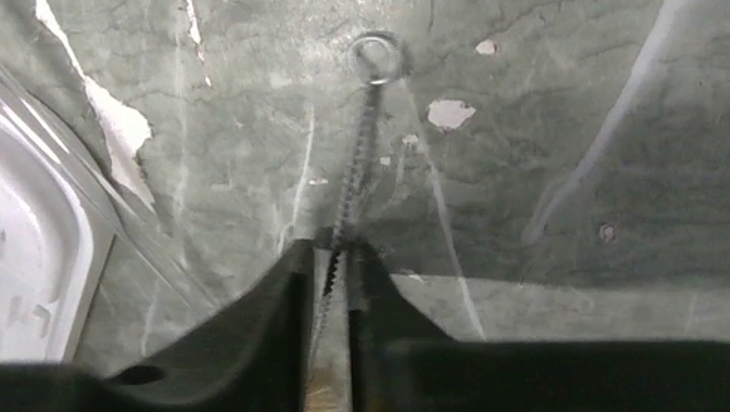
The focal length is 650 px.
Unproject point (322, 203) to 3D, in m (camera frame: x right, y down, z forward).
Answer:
(-0.010, -0.001, 0.144)

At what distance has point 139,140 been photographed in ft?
0.497

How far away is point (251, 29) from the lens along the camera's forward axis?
119mm

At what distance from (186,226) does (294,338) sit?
0.219ft

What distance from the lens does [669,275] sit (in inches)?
4.90

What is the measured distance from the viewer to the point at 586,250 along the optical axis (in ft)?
0.419

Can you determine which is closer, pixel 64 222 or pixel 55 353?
pixel 64 222

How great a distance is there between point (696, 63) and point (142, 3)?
0.099 m

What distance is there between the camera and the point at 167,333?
21.2 centimetres

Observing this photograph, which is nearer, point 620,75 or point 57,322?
point 620,75

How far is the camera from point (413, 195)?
0.133 metres

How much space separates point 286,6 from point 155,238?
8.9cm

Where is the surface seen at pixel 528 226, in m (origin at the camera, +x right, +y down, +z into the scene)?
(0.032, 0.004, 0.128)

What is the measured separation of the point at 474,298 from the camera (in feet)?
0.485

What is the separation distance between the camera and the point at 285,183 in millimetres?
144

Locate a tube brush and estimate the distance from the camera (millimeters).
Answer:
(364, 130), 126 millimeters

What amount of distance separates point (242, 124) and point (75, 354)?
6.26 inches
